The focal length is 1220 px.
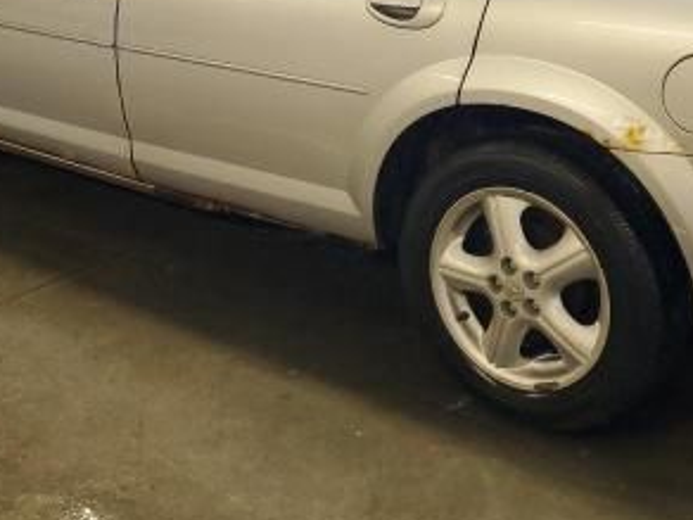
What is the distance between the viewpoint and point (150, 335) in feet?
10.7

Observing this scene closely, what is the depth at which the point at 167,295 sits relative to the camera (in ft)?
11.4

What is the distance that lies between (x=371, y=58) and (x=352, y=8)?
123mm

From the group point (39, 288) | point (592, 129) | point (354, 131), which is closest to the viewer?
point (592, 129)

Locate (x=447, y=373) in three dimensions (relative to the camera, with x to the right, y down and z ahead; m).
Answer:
(0.25, 0.28, 3.02)

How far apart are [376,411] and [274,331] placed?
0.51 metres

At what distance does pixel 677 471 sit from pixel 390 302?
107cm

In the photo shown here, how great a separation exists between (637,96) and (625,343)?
0.52 meters

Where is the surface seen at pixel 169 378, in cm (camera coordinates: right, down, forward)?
(-42, 28, 305)

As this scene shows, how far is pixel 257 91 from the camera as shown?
9.68ft

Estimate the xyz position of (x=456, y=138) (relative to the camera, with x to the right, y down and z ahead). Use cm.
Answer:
(25, -27, 271)

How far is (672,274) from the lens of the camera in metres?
2.45

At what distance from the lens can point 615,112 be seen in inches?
91.8

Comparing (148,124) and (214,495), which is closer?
(214,495)

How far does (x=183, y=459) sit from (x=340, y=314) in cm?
78

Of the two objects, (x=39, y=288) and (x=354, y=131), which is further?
(x=39, y=288)

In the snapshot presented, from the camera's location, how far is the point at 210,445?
2765 millimetres

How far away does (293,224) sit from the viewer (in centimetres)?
312

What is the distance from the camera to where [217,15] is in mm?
2971

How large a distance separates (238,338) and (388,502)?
0.84m

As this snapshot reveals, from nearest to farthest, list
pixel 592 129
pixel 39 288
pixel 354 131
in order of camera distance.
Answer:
pixel 592 129, pixel 354 131, pixel 39 288

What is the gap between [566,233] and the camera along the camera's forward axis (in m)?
2.56
